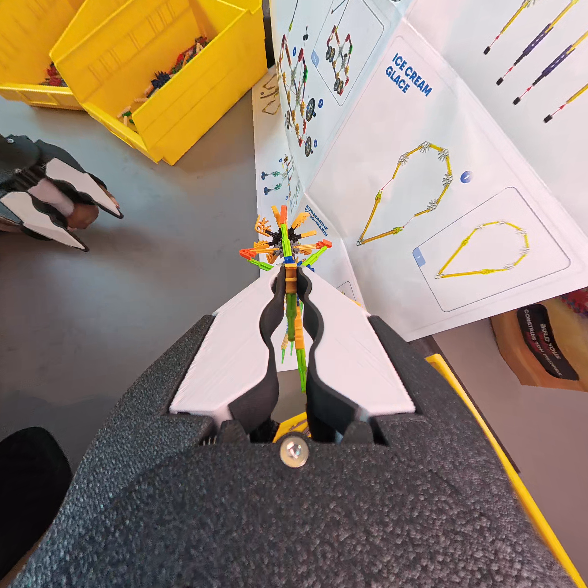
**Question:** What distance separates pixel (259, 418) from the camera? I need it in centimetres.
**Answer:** It's roughly 7.5 cm from the lens.

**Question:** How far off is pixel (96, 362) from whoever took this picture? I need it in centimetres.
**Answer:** That's 35.4 cm.

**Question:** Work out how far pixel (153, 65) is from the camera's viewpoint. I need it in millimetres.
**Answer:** I'd say 482 mm.

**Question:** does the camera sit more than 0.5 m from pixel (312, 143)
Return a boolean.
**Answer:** False

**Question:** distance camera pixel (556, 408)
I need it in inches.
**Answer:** It's 10.6 in away.

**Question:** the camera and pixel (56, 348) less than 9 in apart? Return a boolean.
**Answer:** False

